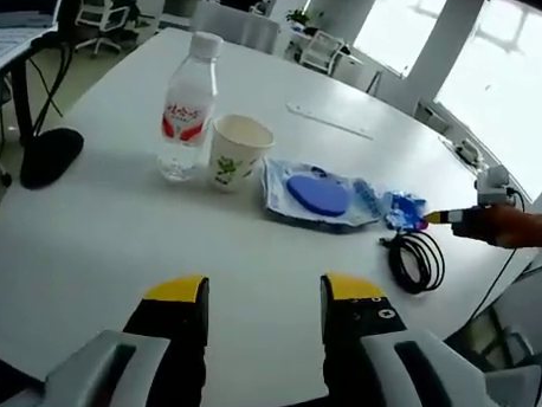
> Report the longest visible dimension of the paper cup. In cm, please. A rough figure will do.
9
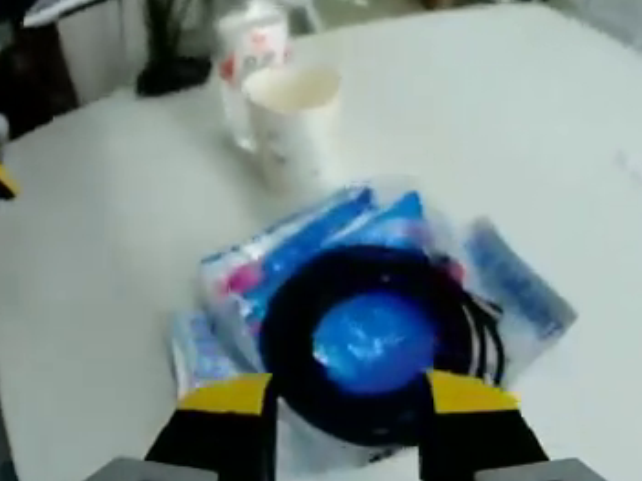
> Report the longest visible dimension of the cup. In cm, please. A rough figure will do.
10
